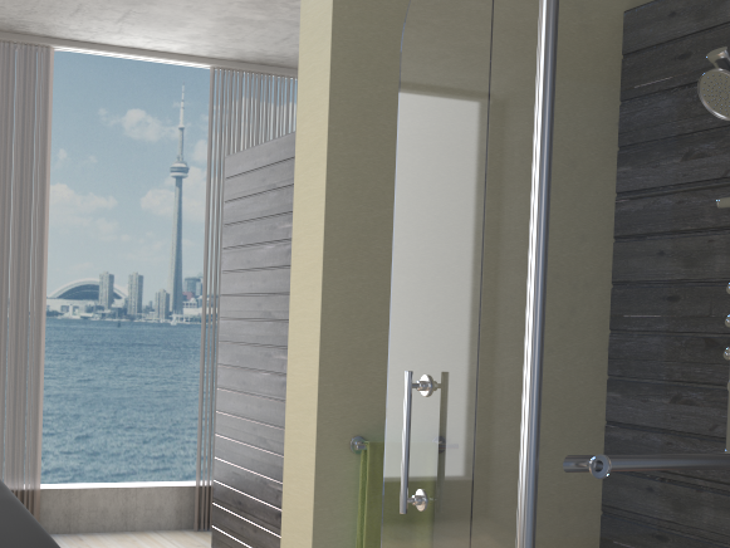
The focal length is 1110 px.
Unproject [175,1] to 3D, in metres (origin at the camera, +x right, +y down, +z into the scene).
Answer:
(-0.91, -1.30, 5.37)

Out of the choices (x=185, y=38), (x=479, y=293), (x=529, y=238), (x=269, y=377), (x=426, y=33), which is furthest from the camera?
(x=185, y=38)

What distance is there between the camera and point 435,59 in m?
2.39

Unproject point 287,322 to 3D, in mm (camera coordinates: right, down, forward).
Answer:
(-364, 226, 5193)

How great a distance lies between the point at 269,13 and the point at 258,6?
0.12 meters

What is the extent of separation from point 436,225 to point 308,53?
2.62 ft

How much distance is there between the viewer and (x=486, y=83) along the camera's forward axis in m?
2.21

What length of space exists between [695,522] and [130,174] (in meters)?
34.8

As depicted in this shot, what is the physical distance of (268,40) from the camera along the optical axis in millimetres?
6084

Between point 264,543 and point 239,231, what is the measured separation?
5.31 ft

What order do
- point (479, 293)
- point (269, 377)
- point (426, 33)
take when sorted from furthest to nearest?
point (269, 377) → point (426, 33) → point (479, 293)

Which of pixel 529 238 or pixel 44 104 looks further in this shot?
pixel 44 104

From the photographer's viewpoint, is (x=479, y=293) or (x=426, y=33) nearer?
(x=479, y=293)

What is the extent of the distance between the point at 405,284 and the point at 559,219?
1.60ft

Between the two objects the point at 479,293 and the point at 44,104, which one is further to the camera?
the point at 44,104

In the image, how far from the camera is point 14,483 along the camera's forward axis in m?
5.94

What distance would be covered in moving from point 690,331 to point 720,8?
62 cm

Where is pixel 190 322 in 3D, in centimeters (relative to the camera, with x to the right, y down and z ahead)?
(-561, 155, 3549)

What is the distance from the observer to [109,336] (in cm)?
3562

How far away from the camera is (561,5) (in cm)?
207

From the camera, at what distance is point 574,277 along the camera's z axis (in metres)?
2.07

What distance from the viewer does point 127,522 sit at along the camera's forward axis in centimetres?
631

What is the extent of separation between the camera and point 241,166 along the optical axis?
5.84 m
